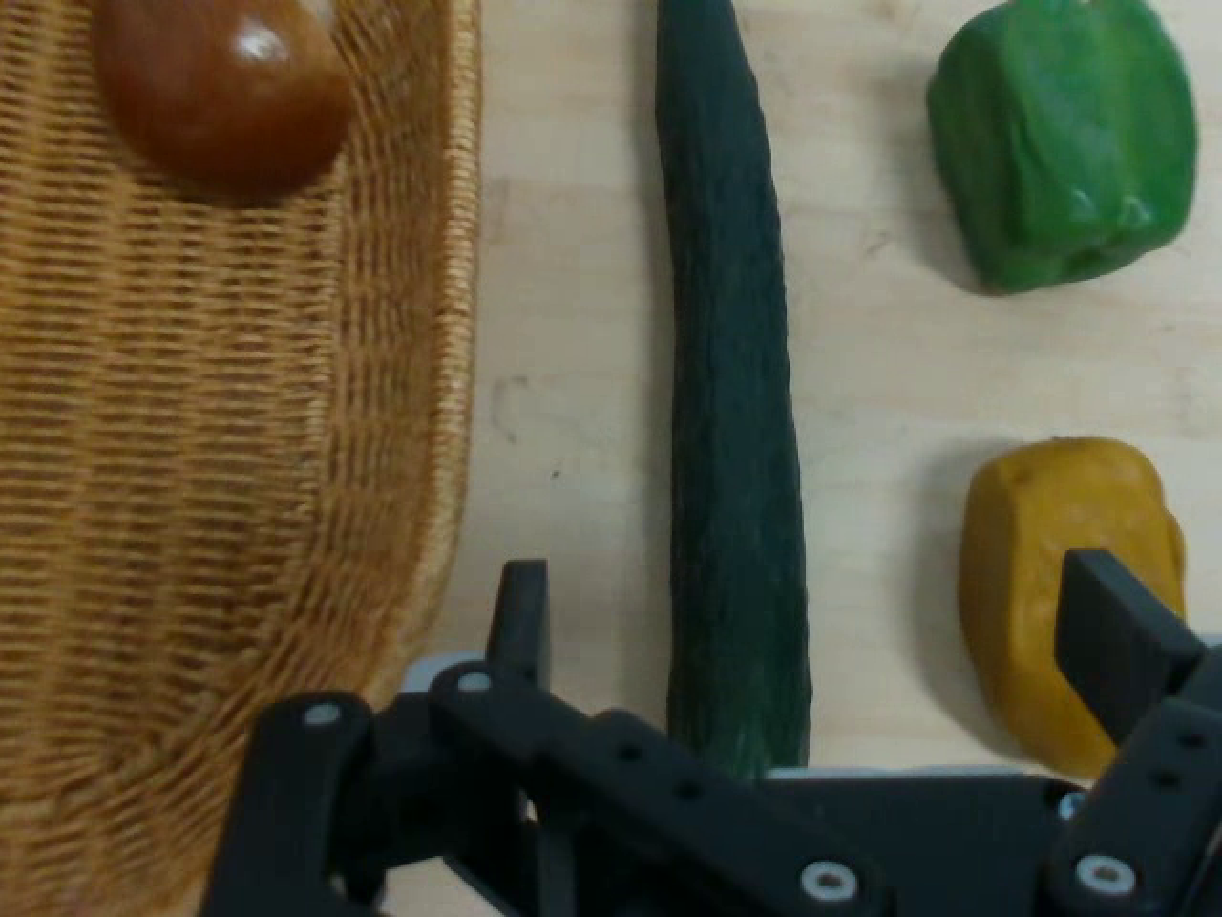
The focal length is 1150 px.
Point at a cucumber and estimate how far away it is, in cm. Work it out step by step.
Pixel: (739, 663)
Opposite edges: (674, 390), (788, 388)
Size in the image = sqrt((788 - 674)^2 + (390 - 388)^2) = 114 px
True size: about 3.3 cm
Depth = focal length * true size / size in the image = 1150 * 3.3 / 114 = 33.3 cm
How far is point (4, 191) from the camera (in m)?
0.358
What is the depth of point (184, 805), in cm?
30.5
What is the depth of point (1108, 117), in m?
0.331
